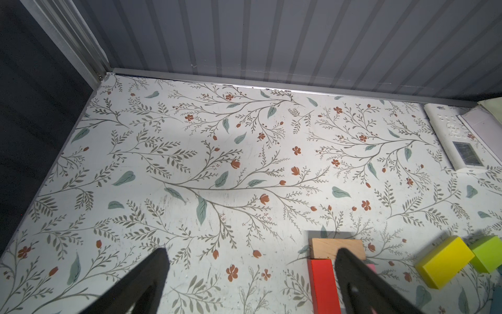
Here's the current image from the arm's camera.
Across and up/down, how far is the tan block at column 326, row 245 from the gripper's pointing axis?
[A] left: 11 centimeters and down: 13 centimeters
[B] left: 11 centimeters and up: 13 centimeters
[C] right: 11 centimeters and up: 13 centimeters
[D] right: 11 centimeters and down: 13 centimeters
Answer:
D
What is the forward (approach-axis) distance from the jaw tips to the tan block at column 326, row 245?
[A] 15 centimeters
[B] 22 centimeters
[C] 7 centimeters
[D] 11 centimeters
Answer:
D
